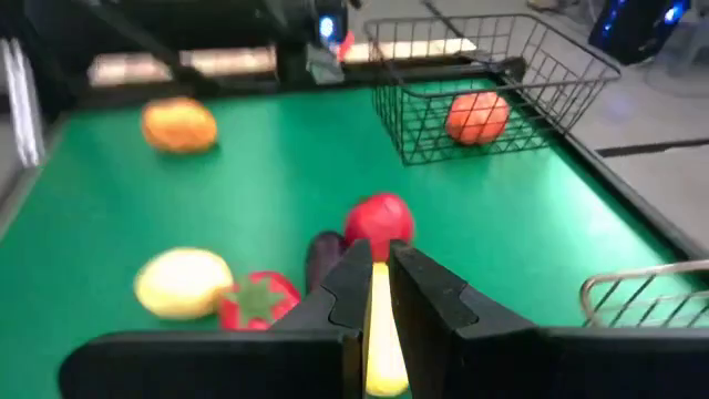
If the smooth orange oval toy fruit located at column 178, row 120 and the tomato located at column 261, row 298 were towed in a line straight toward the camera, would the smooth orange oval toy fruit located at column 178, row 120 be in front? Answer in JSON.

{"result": "no"}

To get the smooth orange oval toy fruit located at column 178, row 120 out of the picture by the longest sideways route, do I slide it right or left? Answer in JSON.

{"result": "right"}

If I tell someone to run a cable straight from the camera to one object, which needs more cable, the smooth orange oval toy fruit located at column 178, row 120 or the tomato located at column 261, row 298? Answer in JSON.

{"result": "the smooth orange oval toy fruit"}

